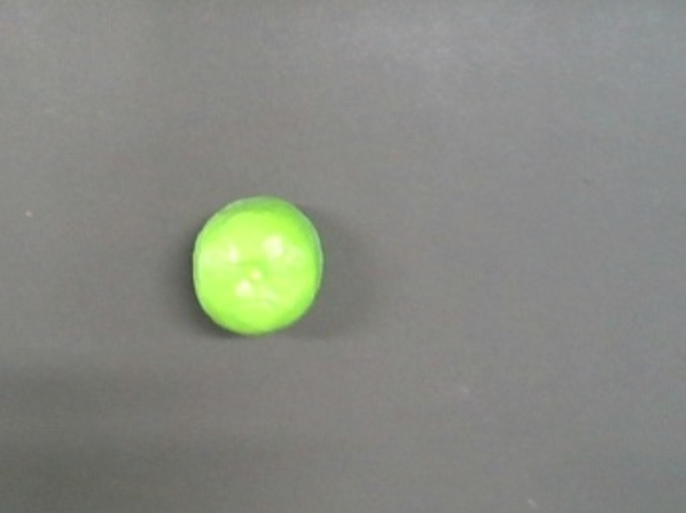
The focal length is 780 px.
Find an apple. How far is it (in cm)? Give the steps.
Position in the image: (258, 266)
Edge pixels: (258, 198), (258, 336)
Apparent size = 336 − 198 = 138 px
Actual size ≈ 7.6 cm
Distance from the camera = focal length × actual size / apparent size = 780 × 7.6 / 138 = 43.0 cm
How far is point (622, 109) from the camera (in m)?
0.459
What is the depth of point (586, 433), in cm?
48.9
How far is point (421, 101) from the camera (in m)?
0.462
